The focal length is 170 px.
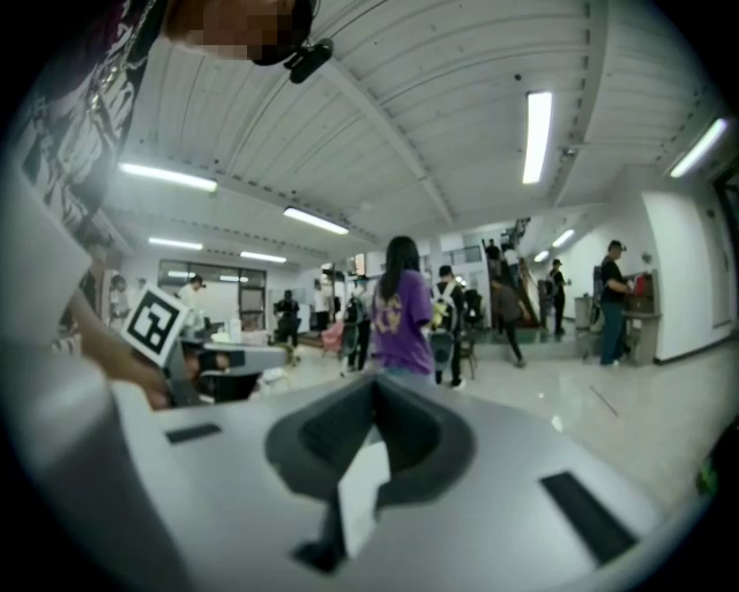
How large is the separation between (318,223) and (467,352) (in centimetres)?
315.0

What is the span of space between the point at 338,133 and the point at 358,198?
1.264 m

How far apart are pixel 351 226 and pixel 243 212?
2.194 metres

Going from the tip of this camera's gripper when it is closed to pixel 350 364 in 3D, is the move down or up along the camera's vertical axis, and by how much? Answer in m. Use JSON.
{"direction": "down", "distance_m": 1.258}

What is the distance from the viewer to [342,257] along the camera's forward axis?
16.557ft

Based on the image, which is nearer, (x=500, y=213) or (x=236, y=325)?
(x=500, y=213)

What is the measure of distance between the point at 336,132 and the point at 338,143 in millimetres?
160

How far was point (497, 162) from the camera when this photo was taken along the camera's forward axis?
1649mm

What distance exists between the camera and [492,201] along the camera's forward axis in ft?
8.668

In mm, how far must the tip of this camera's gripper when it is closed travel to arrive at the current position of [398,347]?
847

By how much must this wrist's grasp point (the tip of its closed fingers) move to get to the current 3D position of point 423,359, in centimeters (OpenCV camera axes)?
(26.3, 31.2, 76.5)

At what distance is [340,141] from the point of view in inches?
60.71

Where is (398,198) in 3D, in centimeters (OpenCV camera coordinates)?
(40.2, -156.2, 271.8)

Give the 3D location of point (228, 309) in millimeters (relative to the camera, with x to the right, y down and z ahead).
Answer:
(-4704, 599, 4559)

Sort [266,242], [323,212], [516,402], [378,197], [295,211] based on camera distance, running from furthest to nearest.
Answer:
[266,242], [323,212], [378,197], [295,211], [516,402]

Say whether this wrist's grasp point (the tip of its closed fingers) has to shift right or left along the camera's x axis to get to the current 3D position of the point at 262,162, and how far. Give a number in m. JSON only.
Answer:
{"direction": "left", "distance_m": 1.382}

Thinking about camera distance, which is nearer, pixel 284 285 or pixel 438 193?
pixel 438 193

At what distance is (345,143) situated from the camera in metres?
1.585

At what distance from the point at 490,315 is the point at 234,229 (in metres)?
6.797

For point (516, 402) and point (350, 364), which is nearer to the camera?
point (516, 402)

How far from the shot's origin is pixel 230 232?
3.201 metres

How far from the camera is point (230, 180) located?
5.630 feet

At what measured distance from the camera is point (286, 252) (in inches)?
173.02

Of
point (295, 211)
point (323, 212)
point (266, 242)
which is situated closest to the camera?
point (295, 211)

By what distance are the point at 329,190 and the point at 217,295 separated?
4940 mm

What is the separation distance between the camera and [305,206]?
2743 mm

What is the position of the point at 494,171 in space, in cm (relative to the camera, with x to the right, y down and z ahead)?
(169.6, -168.6, 188.3)
